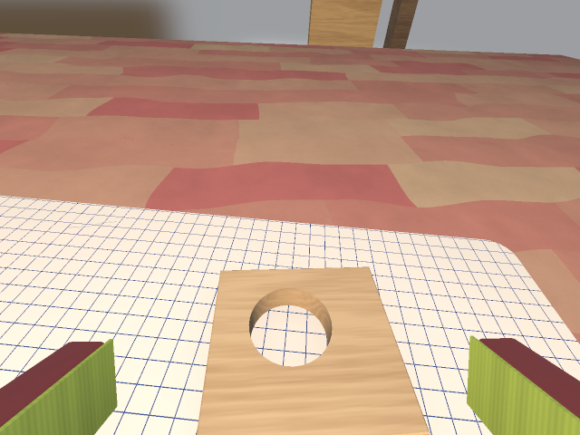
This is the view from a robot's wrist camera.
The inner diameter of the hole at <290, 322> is 3 centimeters.
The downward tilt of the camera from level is 40°.
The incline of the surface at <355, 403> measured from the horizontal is 0°.
